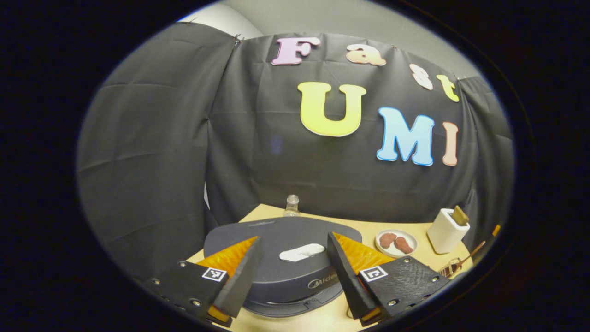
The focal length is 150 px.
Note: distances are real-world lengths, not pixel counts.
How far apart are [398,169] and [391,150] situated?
0.128 metres

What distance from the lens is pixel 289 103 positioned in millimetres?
737

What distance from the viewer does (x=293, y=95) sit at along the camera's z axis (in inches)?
28.65

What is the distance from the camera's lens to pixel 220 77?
30.73 inches

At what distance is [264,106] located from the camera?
0.770 metres

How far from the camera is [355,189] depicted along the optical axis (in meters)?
0.712

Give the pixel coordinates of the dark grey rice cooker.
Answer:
(276, 276)

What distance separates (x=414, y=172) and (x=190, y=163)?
130.0cm

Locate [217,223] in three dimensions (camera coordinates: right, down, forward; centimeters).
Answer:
(-63.1, 51.5, 100.3)

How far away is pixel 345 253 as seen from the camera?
0.107 metres

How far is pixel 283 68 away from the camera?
721mm

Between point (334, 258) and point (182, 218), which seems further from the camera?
point (182, 218)

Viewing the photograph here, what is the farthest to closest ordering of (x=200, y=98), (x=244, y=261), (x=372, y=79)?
(x=200, y=98) > (x=372, y=79) > (x=244, y=261)

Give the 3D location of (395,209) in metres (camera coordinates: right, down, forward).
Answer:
(0.571, 0.271, 0.667)

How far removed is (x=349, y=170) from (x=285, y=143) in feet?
1.213

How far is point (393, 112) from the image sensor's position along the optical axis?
1.994 feet

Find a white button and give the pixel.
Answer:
[302,252]

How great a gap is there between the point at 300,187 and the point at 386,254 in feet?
1.853

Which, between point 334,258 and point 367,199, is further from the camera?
point 367,199
